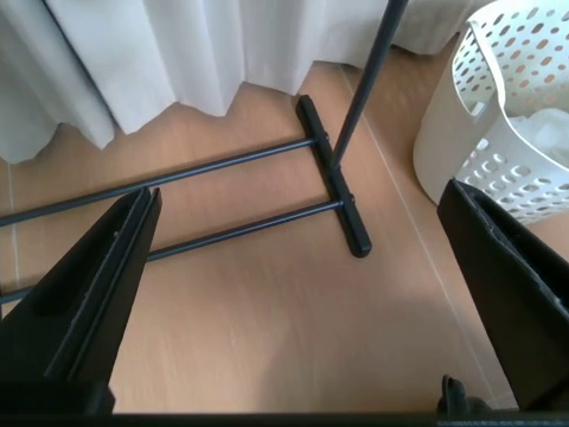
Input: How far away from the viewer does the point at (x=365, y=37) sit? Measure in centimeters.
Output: 89.9 centimeters
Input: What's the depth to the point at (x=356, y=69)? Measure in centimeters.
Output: 101.8 centimeters
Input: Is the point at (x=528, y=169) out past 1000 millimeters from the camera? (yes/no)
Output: No
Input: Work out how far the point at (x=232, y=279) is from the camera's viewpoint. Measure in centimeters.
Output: 80.0 centimeters
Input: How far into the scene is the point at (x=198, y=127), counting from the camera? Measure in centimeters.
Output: 92.3 centimeters
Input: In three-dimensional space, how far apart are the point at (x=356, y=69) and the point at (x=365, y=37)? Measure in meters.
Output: 0.123 meters
